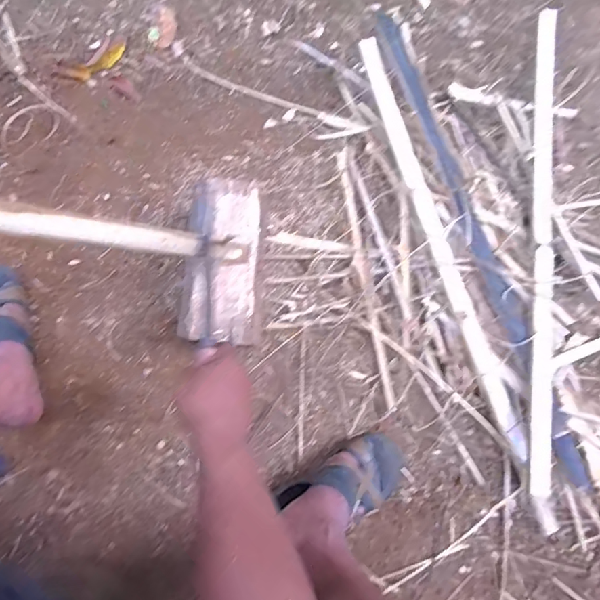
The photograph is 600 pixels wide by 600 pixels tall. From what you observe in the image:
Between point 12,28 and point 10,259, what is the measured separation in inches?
20.76

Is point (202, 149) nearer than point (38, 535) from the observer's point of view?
No

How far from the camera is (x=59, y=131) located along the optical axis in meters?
0.834

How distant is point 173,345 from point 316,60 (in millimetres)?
659

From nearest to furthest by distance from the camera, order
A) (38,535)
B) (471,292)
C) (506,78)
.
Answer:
(38,535) → (471,292) → (506,78)

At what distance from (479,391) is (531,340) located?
0.120 meters

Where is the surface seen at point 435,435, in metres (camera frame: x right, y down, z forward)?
(0.222, 0.228, 0.822)

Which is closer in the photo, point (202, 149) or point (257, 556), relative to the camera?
point (257, 556)

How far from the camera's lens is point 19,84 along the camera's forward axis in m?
0.859

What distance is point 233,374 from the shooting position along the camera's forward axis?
0.501 meters

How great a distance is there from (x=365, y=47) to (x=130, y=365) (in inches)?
28.49

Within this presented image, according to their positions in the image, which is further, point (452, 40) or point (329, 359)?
point (452, 40)

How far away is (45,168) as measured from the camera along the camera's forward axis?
32.38 inches

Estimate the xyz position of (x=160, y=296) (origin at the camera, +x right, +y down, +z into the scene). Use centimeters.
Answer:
(-25.7, -0.6, 81.4)

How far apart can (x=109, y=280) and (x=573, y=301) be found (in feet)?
2.779

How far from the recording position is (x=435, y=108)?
922 millimetres

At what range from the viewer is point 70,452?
72.5cm

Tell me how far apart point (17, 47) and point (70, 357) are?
26.27 inches

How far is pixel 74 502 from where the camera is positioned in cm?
70.7

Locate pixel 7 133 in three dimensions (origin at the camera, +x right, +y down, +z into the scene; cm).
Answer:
(-56.6, -32.1, 81.8)

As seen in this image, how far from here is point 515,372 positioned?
0.841 meters

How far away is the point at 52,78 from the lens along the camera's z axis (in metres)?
0.874

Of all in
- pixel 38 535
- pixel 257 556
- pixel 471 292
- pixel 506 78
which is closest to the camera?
pixel 257 556
